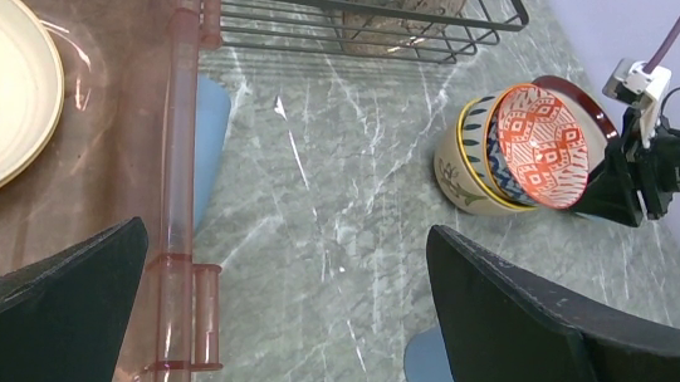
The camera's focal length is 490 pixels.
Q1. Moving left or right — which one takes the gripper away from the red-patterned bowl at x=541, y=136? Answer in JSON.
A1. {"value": "left"}

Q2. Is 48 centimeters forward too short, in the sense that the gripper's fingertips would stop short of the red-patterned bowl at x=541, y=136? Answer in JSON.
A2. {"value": false}

